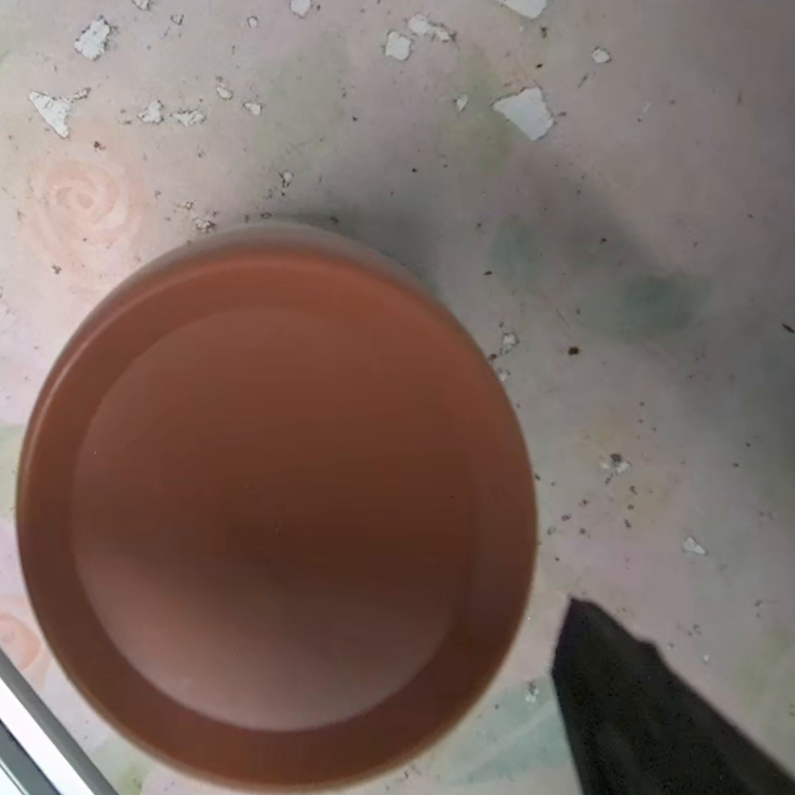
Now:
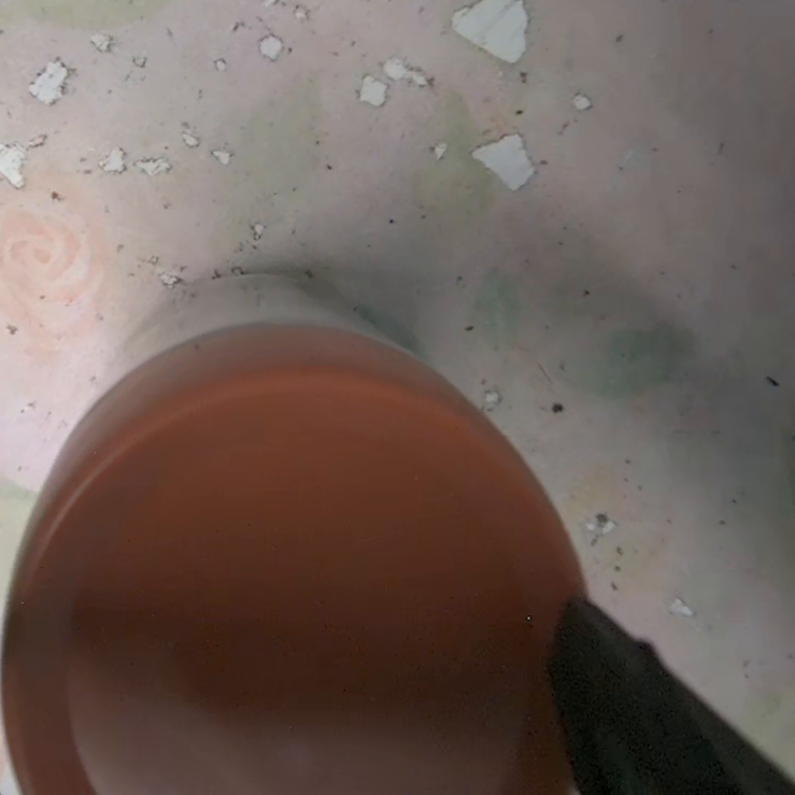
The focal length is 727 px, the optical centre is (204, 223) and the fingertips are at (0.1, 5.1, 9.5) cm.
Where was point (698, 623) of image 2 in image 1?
[711, 562]
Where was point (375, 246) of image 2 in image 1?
[398, 194]
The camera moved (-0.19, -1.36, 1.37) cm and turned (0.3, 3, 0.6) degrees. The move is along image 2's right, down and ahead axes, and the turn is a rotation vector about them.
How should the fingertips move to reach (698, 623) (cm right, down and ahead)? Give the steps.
Match in image 1: (711, 562)
Lens distortion: small
Without the rotation = (711, 562) rotated by (-0.3, -3, -0.6) degrees = (661, 550)
Parallax in y = 550 − 623 = -73 px
Pixels from centre = 550 − 223 = 327 px
Depth = (focal length × move down − pixels from centre × move ahead) ÷ parallax = (727 × (-1.36) − 327 × 1.37) ÷ (-73) = (-988.72 − 447.99) ÷ (-73) = -1436.71 ÷ (-73) = 19.7 cm
Right of the camera ≈ 13.4 cm
Down from the camera ≈ 10.1 cm
Offset = (right, down, depth) − fingertips = (13.4, 10.1, 19.7) − (0.1, 5.1, 9.5) = (13.3, 5.0, 10.2) cm
Between the fingers? no
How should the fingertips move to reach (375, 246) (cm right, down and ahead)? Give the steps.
Match in image 1: (398, 194)
Lens distortion: small, but non-square pixels can throw off triangulation
Estimated depth ≈ 20.7 cm
Right of the camera = (x − centre x) × depth ÷ focal length = (375 − 204) × 20.7 ÷ 727 = 4.9 cm
Down from the camera = (y − centre y) × depth ÷ focal length = (246 − 223) × 20.7 ÷ 727 = 0.7 cm
Offset = (right, down, depth) − fingertips = (4.9, 0.7, 20.7) − (0.1, 5.1, 9.5) = (4.8, -4.4, 11.2) cm
Between the fingers? no
